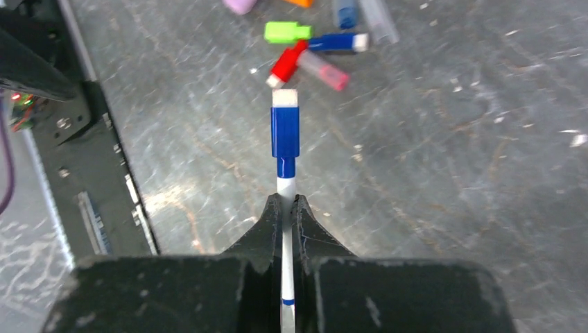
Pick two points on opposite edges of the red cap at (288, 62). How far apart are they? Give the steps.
Physical span ~ 3.4 cm
Opposite edges: (277, 78), (304, 40)
Span in the image = sqrt((304 - 277)**2 + (78 - 40)**2) = 47 px
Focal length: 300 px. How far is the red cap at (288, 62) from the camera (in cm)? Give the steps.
Distance from the camera = focal length * physical span / span in the image = 300 * 3.4 / 47 = 21.7 cm
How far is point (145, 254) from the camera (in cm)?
29.5
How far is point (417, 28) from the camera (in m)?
0.202
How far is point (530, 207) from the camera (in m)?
0.183
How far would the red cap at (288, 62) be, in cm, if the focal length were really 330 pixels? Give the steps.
Distance from the camera = focal length * physical span / span in the image = 330 * 3.4 / 47 = 23.9 cm
